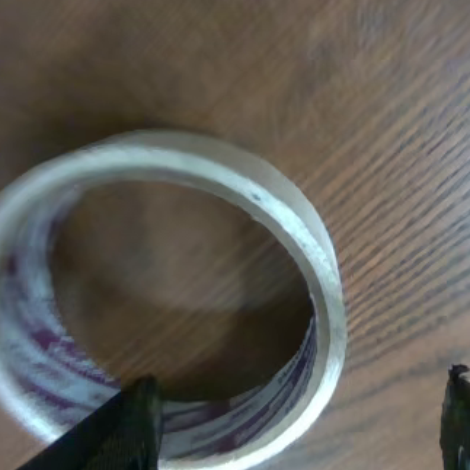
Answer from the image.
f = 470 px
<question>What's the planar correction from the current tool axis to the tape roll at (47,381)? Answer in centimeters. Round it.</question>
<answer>It's 7 centimeters to the left and 2 centimeters down in the gripper's frame.</answer>
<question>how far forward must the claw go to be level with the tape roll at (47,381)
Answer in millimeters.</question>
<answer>26 millimeters along the approach axis.</answer>
